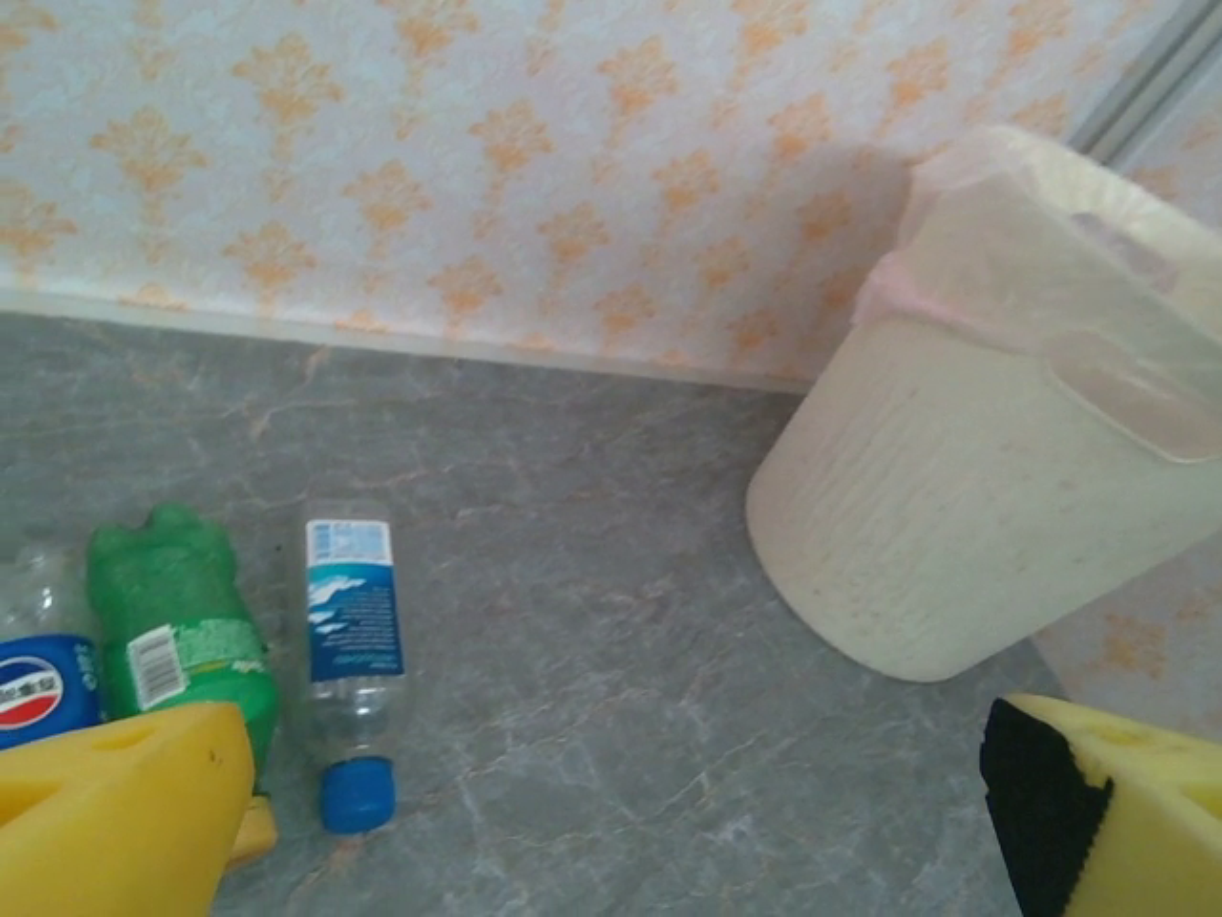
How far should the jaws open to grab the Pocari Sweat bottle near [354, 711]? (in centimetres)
I'd put it at 4.3 centimetres.

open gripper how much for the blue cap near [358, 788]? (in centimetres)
Roughly 3.0 centimetres.

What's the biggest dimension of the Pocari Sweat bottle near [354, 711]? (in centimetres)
Around 16.1 centimetres, longest side.

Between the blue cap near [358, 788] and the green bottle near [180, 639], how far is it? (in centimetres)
It comes to 9.5 centimetres.

